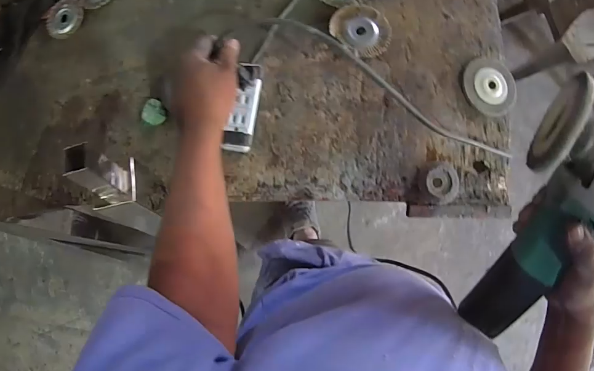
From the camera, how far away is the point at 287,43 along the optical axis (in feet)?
1.796

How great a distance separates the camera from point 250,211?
126.2 centimetres

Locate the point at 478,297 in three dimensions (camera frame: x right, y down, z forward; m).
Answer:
(0.185, 0.110, 0.343)

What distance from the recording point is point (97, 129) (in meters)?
0.539

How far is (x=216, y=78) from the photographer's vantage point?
0.385 meters

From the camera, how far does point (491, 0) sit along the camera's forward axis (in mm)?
562

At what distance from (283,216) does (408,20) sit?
816mm

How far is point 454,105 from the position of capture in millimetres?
556

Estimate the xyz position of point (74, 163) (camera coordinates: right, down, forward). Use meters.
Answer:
(-0.194, -0.025, 0.292)

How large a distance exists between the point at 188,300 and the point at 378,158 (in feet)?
1.144

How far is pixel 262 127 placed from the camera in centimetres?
54.7

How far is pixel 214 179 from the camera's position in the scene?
377 mm

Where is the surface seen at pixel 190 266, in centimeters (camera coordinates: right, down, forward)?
(-9.8, 7.2, 33.1)

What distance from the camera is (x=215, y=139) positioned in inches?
15.02
